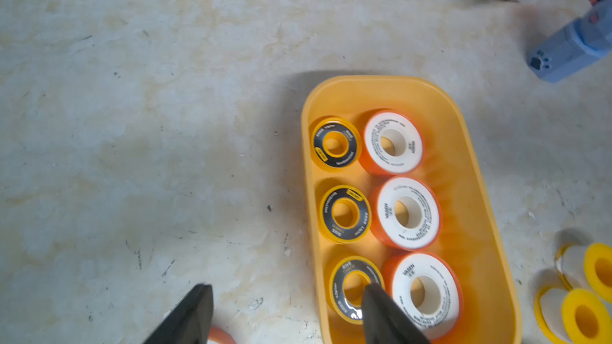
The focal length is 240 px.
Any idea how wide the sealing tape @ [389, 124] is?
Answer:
I'd estimate 67 millimeters.
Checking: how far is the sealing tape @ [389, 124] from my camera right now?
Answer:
259 millimeters.
